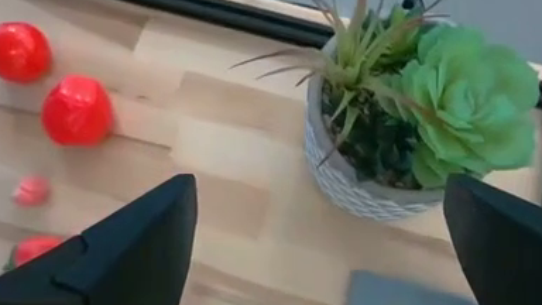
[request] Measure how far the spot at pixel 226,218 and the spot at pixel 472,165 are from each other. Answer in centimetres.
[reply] 21.5
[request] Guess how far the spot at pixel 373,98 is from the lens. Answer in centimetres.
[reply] 25.9
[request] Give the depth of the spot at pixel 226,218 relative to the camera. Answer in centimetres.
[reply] 40.0
